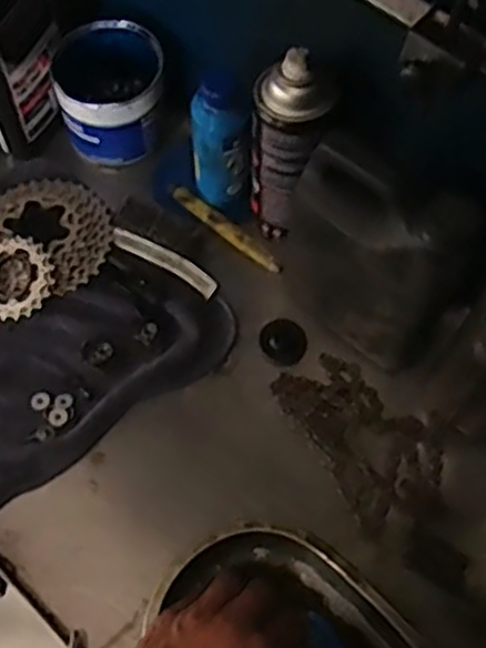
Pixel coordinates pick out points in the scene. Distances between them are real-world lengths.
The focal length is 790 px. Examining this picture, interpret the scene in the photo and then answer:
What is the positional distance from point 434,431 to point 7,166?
0.467 metres

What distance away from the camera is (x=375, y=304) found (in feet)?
1.940

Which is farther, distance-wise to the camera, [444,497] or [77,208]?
[77,208]

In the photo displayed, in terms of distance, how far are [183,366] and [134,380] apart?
0.042m

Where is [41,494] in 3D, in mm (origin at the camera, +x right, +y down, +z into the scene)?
(-156, 132, 599)

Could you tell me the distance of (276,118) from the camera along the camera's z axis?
59.9cm

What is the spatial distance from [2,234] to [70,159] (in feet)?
0.373

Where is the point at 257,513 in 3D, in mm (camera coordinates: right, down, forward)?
(11, 144, 600)

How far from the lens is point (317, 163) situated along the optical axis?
1.786ft

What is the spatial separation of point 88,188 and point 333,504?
37.1 cm

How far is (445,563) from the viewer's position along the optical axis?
596 millimetres

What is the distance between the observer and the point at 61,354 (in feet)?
2.148

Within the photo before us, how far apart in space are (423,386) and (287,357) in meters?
0.114

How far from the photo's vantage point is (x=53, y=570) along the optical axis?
570 millimetres

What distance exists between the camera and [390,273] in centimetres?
54.9

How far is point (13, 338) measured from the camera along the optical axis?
25.96 inches

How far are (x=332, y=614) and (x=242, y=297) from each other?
0.883ft

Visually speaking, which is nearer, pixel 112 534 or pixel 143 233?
pixel 112 534

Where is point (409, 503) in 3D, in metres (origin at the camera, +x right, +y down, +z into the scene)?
(0.128, 0.137, 0.609)

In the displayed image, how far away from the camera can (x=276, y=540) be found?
0.572 metres
